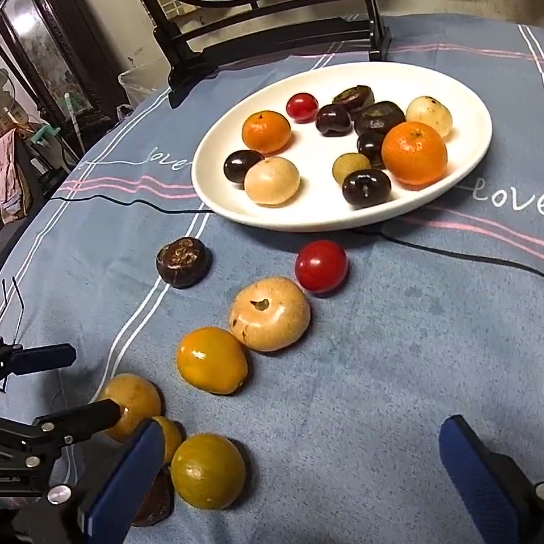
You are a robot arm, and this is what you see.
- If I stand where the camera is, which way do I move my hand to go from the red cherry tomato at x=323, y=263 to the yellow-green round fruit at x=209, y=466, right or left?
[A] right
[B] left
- [B]
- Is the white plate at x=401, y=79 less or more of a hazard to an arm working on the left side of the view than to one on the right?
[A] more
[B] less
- [B]
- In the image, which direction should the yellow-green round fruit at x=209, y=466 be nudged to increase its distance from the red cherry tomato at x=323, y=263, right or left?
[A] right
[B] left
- [B]
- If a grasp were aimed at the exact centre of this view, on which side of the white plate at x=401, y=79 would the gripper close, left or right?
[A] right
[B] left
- [B]
